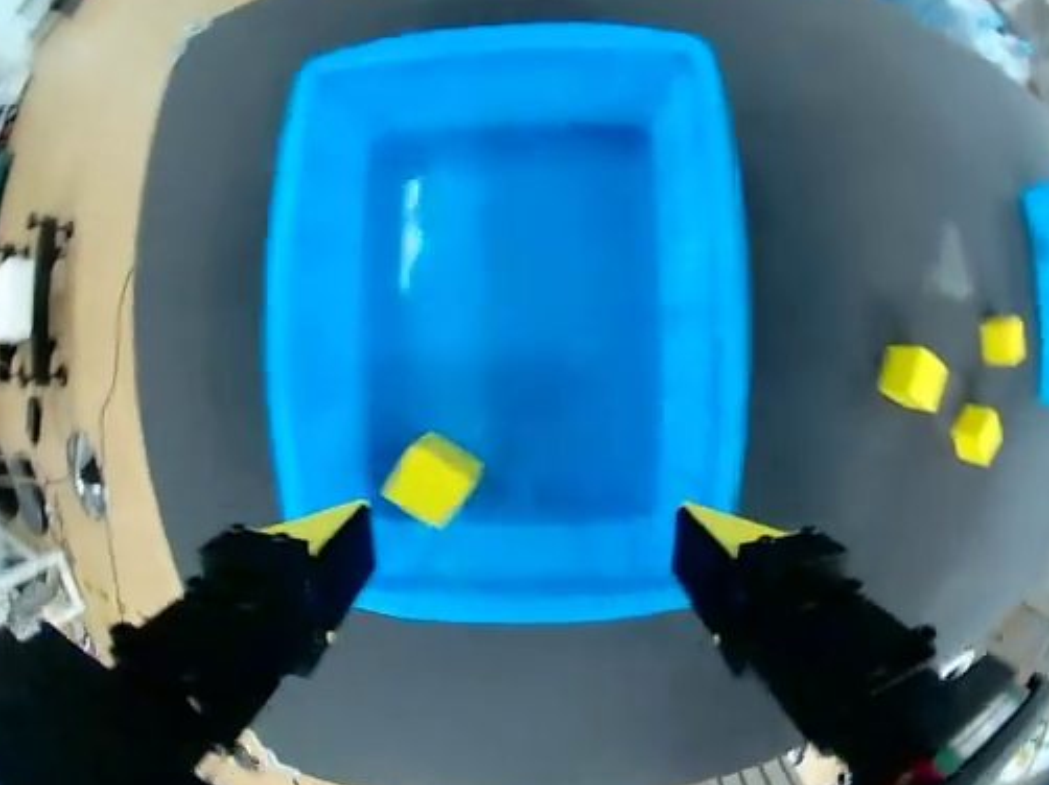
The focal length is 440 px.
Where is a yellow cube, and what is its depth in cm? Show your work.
Location: (433, 479)
Endpoints: (400, 457), (464, 500)
Apparent size = sqrt((464 - 400)^2 + (500 - 457)^2) = 77 px
Physical size ≈ 3.0 cm
Distance from the camera = focal length * physical size / apparent size = 440 * 3.0 / 77 = 17.1 cm
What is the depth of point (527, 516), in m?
0.21
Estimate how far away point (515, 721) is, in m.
0.21
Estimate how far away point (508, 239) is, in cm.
20.7
